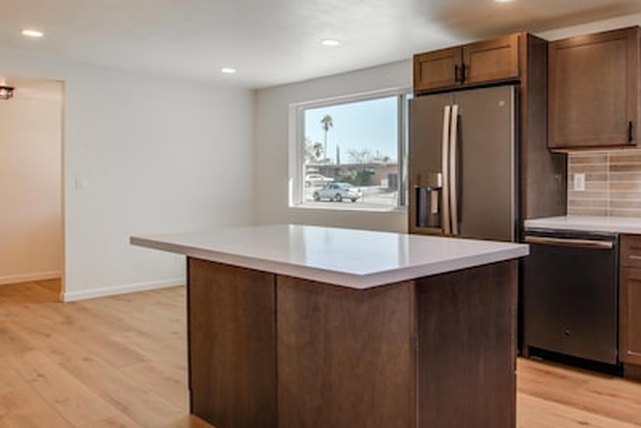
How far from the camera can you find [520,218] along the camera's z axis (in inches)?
137

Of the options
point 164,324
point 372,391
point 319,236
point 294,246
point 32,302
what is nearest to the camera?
point 372,391

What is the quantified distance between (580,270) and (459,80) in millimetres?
1550

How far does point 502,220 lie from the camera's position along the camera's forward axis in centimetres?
350

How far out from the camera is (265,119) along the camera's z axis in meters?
6.70

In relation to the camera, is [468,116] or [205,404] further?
[468,116]

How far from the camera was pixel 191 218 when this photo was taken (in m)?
6.38

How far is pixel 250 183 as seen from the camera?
690 cm

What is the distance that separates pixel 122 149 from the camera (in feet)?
19.1

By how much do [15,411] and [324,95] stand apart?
396 centimetres

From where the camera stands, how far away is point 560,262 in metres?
3.23

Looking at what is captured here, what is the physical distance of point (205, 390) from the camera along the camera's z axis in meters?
2.72

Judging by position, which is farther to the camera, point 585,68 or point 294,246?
point 585,68

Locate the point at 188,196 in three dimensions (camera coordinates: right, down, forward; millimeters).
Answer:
(-1447, -208, 6359)

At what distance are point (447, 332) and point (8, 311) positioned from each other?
4.67 m

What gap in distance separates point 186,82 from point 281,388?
4.75m

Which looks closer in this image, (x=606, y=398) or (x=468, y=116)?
(x=606, y=398)

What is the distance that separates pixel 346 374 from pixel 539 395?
1.48 metres

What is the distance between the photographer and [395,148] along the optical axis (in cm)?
518

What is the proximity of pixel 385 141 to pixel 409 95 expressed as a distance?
1.70ft

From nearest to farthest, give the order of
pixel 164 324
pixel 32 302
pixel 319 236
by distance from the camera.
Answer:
1. pixel 319 236
2. pixel 164 324
3. pixel 32 302

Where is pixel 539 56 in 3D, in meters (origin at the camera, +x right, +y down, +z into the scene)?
(1.48, -1.06, 3.50)

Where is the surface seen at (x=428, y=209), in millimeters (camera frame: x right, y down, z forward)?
(795, -37, 3938)
